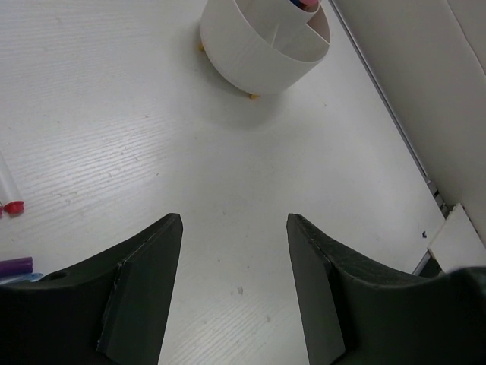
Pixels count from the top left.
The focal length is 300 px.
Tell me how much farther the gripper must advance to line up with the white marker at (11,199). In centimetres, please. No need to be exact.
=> It's 5 cm.
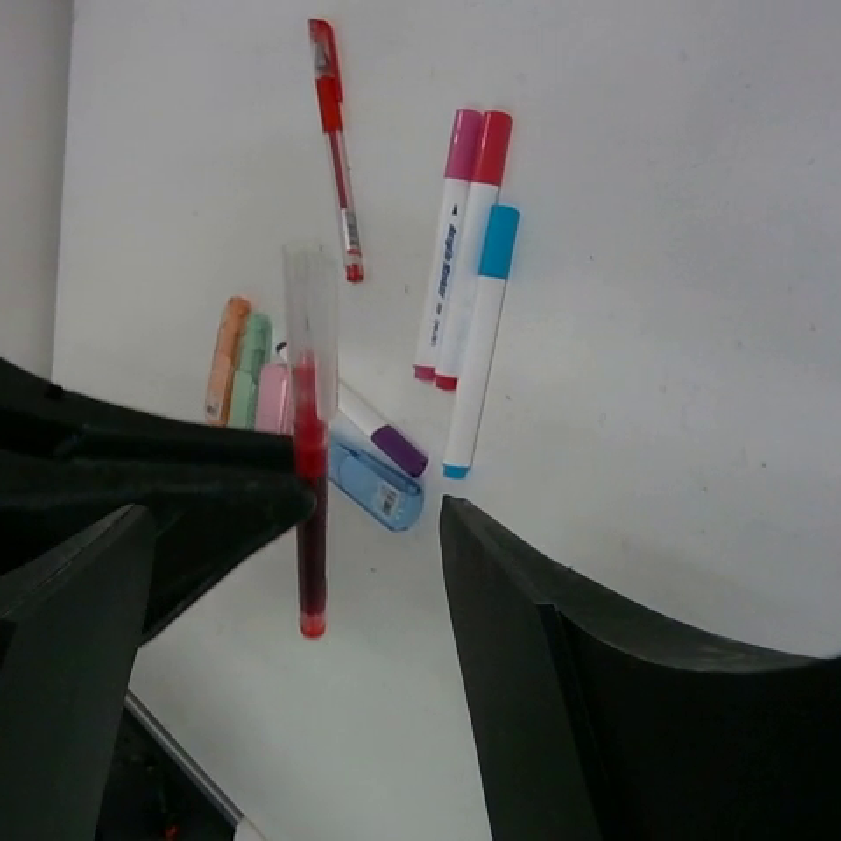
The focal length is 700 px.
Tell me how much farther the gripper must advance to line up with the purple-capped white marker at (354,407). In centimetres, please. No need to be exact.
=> It's 16 cm.
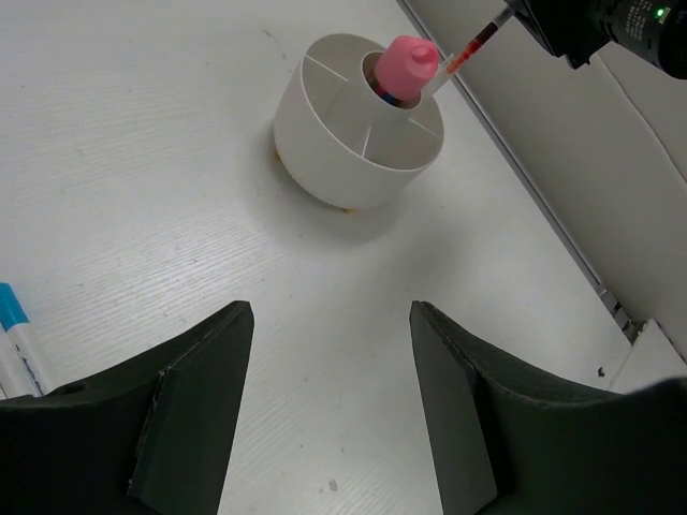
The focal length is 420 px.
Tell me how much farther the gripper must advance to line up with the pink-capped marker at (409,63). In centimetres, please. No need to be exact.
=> It's 24 cm.
